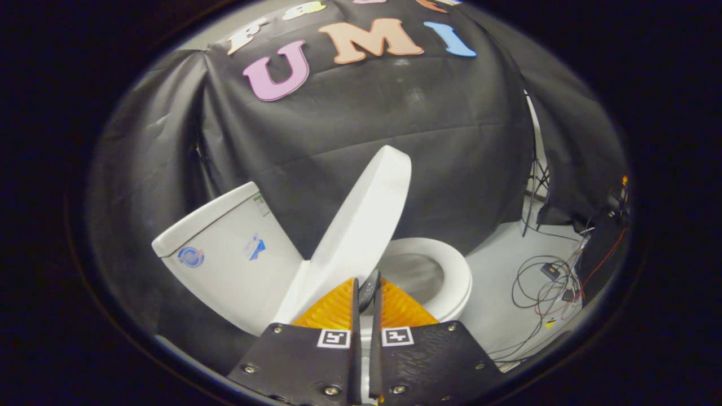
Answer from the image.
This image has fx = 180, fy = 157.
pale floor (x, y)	(507, 253)
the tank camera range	28.4 cm.
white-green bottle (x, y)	White-green bottle not found.
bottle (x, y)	Bottle not found.
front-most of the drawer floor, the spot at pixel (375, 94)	Can't see any drawer floor.
